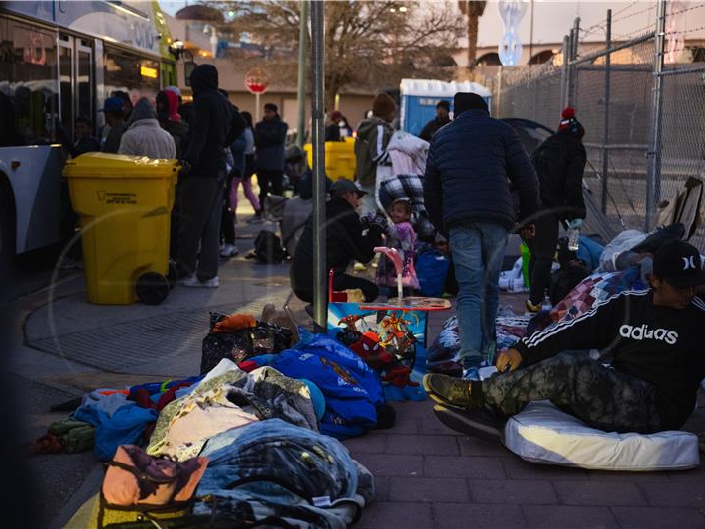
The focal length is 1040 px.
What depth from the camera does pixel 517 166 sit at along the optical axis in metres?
6.69

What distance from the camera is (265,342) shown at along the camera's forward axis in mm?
6122

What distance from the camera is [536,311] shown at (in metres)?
8.97

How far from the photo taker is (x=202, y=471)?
13.1 ft

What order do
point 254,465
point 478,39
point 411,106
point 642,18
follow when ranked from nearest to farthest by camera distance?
point 254,465, point 411,106, point 642,18, point 478,39

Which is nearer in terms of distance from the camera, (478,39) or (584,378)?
(584,378)

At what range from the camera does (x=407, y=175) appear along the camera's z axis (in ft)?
34.8

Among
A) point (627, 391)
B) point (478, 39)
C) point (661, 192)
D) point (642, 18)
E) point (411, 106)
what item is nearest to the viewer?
point (627, 391)

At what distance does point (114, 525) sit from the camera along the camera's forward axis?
3839 millimetres

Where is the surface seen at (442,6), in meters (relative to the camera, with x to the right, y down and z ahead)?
(3.38, -9.64, 38.82)

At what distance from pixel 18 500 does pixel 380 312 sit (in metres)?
4.54

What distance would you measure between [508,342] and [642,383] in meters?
2.40

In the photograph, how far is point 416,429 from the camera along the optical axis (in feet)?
18.9

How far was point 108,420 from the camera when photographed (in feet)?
17.5

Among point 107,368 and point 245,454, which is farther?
point 107,368

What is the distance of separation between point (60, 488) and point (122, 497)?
1204 mm

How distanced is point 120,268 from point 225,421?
17.4ft

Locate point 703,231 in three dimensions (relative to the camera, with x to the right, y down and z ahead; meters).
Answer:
(3.08, -0.29, 9.08)

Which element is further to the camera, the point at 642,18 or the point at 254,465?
the point at 642,18

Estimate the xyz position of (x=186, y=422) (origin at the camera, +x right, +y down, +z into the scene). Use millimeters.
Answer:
(-761, 725, 4780)

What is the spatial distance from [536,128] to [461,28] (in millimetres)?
27316

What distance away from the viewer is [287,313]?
263 inches

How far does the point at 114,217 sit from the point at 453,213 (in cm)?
417
